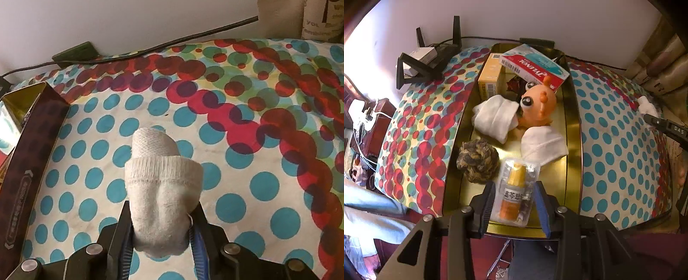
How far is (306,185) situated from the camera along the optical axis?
144 millimetres

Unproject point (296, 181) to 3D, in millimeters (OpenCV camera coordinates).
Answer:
(98, 31, 150)

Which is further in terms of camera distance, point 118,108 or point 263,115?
point 118,108

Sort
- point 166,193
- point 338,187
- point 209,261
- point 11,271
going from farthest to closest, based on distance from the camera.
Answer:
1. point 11,271
2. point 338,187
3. point 166,193
4. point 209,261

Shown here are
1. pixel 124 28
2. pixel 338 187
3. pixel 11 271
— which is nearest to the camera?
pixel 338 187

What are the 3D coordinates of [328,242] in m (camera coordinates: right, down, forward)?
(0.117, 0.072, 0.116)

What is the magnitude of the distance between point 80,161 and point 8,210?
10.8cm

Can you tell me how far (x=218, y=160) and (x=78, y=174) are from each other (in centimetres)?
15.0

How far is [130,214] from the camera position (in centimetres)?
9.9

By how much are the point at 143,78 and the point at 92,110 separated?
7.7 centimetres

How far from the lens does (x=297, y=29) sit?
0.692 ft

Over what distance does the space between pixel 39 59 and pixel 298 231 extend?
0.490 meters

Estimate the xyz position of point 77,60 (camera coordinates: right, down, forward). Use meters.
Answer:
(-0.165, -0.143, 0.345)

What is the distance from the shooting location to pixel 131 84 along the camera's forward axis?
0.268m

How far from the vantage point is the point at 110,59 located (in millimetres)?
305

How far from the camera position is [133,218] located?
9.4 cm

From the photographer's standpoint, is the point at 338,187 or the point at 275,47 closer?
the point at 338,187

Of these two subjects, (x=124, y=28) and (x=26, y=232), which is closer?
(x=26, y=232)

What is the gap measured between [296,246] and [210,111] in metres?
0.144

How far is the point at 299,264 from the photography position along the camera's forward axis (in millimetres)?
62

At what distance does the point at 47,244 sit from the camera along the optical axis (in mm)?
191

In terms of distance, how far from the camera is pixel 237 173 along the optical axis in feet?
0.565

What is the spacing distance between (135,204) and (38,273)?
0.176ft
